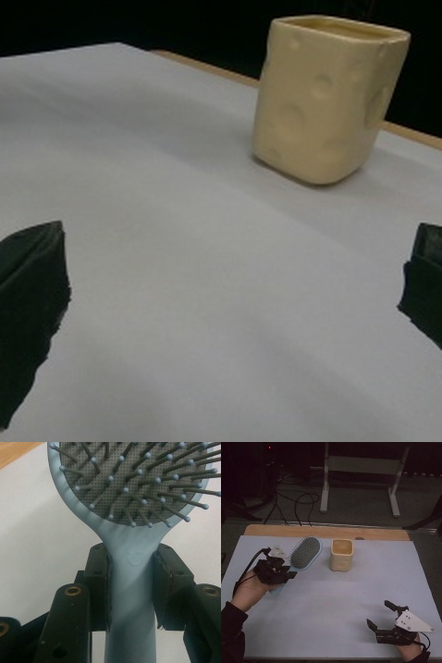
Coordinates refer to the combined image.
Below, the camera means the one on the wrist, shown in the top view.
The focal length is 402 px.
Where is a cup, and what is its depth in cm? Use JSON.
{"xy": [330, 98], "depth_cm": 27.4}
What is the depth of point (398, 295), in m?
0.224
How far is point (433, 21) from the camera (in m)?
1.343
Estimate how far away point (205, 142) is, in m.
0.375
